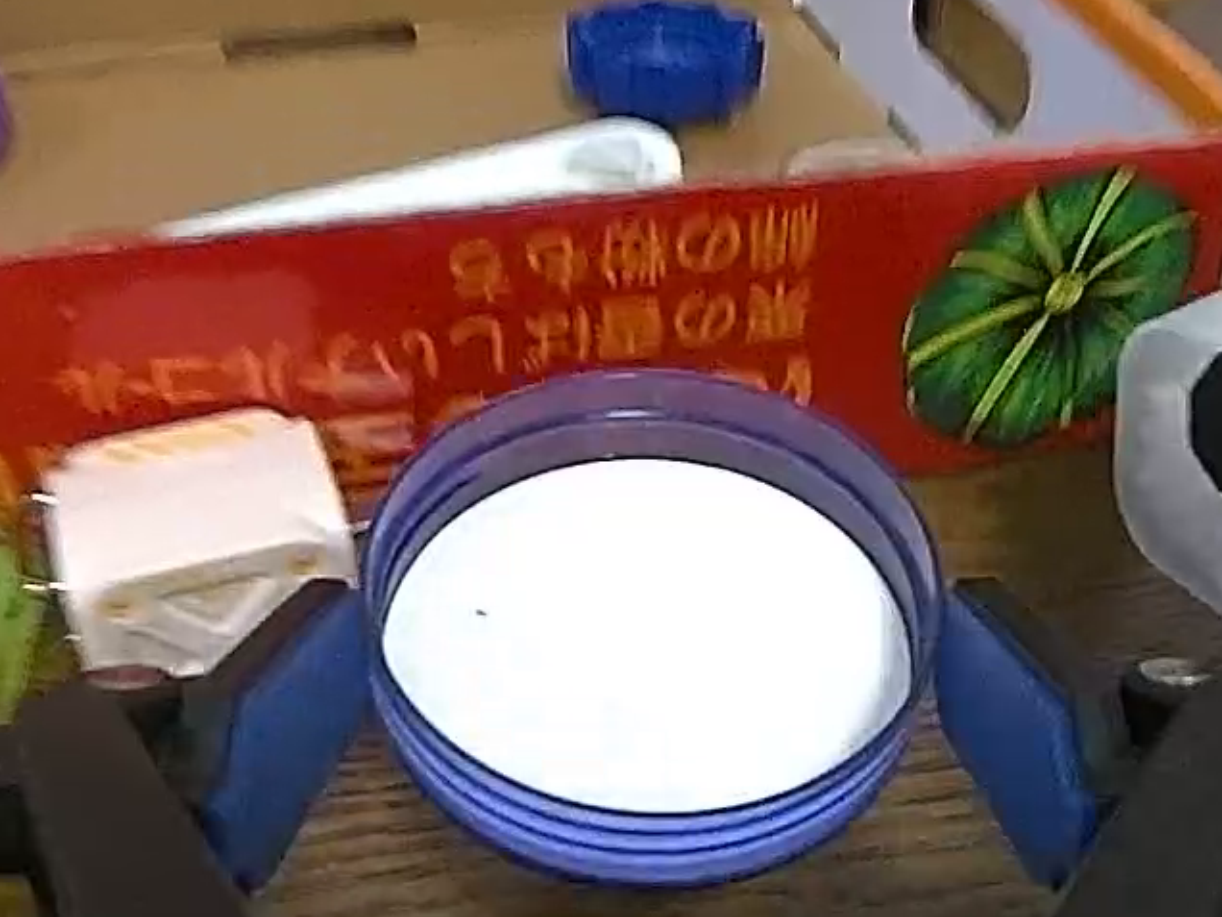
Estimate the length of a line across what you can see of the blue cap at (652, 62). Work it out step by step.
Real size ≈ 5.1 cm
Endpoints: (567, 62), (761, 62)
Apparent size = 761 − 567 = 194 px
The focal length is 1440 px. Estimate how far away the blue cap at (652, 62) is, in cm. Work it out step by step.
Depth = focal length × real size ÷ apparent size = 1440 × 5.1 ÷ 194 = 37.9 cm
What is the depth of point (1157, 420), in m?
0.194
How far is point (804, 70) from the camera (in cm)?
41.4
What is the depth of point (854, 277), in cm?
23.2
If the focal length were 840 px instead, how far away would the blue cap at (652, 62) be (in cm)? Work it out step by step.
Depth = focal length × real size ÷ apparent size = 840 × 5.1 ÷ 194 = 22.1 cm
